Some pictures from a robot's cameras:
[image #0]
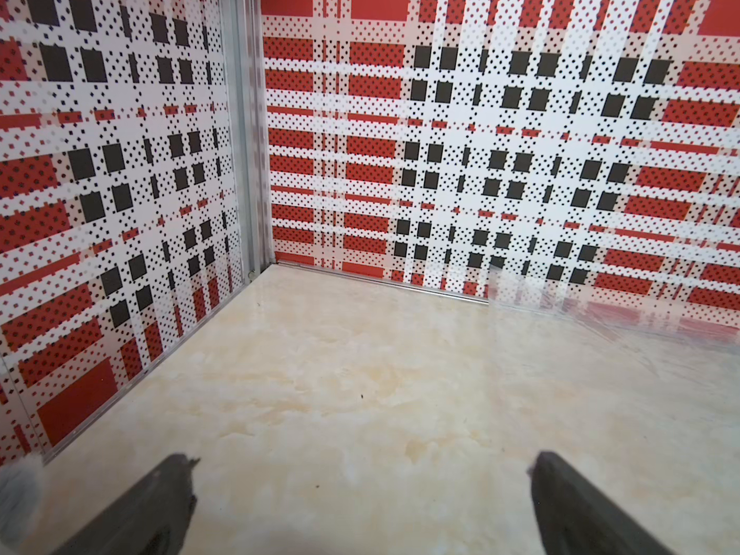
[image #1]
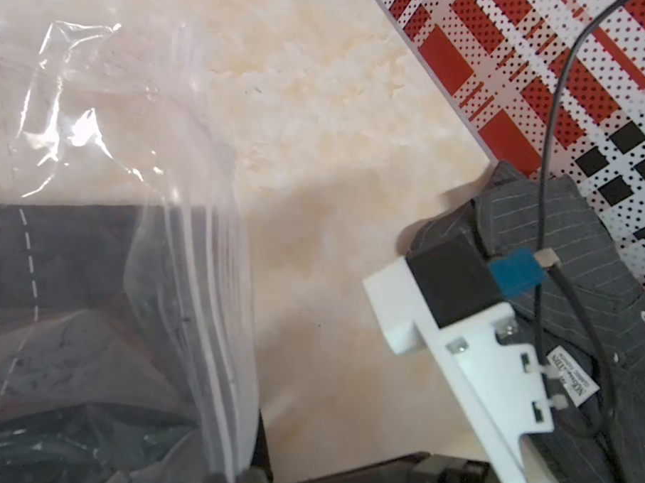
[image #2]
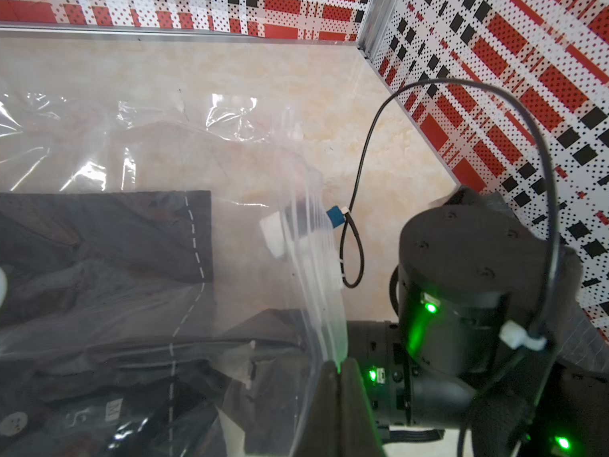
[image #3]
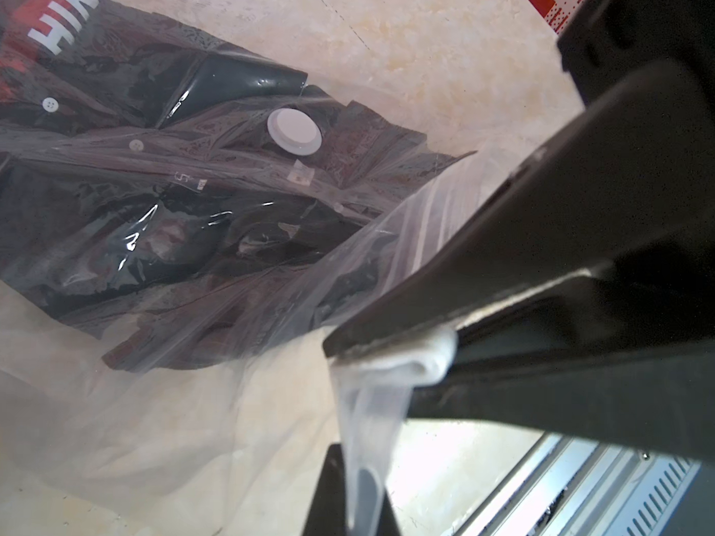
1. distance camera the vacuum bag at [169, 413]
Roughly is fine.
Roughly 263 mm
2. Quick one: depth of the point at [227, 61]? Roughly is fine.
Roughly 344 mm
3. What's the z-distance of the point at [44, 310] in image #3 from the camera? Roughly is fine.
Roughly 250 mm
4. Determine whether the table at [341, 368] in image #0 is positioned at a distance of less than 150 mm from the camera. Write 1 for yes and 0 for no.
0
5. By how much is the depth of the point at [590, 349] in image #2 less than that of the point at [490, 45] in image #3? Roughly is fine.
216 mm
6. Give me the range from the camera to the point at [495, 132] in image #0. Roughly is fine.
Roughly 441 mm
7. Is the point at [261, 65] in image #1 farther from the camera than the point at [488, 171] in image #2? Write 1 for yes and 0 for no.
0
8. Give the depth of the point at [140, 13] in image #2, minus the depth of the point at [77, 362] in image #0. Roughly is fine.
133 mm
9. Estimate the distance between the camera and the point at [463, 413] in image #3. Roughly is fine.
Roughly 72 mm
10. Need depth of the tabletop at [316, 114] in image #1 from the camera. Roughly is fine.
Roughly 393 mm
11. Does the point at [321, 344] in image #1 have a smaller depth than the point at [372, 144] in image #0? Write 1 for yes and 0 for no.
1
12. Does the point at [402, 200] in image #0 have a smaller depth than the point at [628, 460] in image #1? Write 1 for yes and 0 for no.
0
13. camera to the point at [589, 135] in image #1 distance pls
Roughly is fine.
Roughly 485 mm
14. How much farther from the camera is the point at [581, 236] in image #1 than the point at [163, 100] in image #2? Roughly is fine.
75 mm
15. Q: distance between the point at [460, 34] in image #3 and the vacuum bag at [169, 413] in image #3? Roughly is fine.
Roughly 583 mm
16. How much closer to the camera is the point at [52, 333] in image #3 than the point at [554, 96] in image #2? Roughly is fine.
79 mm
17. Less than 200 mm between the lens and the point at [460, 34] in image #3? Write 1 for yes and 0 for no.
0
